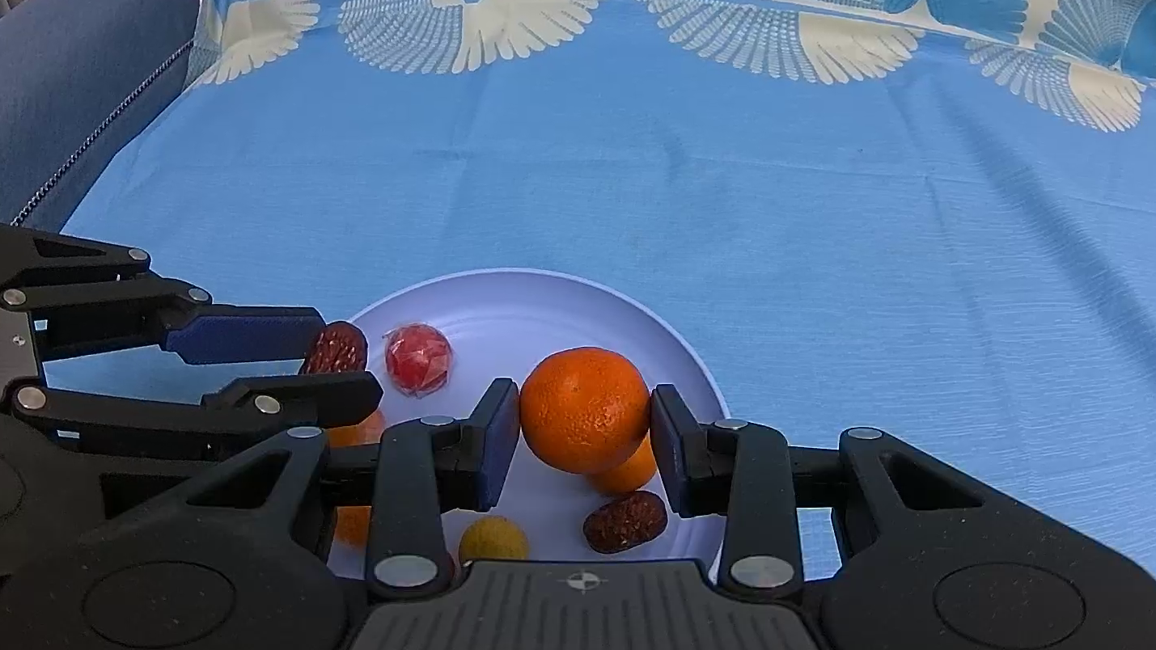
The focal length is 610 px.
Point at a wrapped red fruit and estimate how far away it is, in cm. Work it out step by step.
Position in the image: (419, 357)
Opposite edges: (418, 323), (418, 395)
Size in the image = 395 - 323 = 72 px
Actual size ≈ 3.3 cm
Depth = focal length * actual size / size in the image = 610 * 3.3 / 72 = 28.0 cm
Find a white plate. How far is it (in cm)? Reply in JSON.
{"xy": [671, 335], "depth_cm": 26.7}
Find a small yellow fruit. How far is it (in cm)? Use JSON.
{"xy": [493, 542], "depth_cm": 20.7}
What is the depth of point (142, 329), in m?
0.15
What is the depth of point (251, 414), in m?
0.13
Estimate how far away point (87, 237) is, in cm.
36.7
